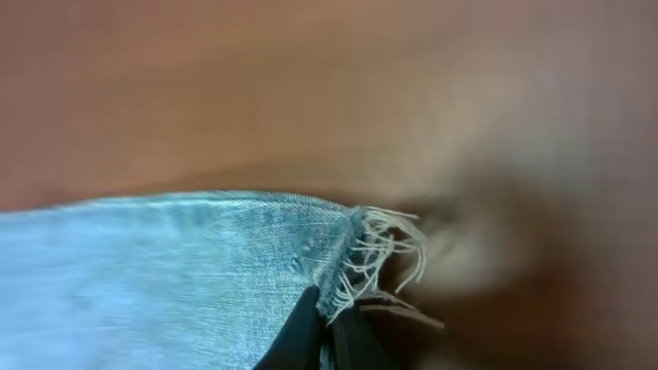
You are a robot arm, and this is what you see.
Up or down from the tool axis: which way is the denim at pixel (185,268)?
Move down.
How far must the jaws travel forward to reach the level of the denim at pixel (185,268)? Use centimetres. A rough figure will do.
The denim at pixel (185,268): 4 centimetres.
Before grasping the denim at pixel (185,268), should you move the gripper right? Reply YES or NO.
NO
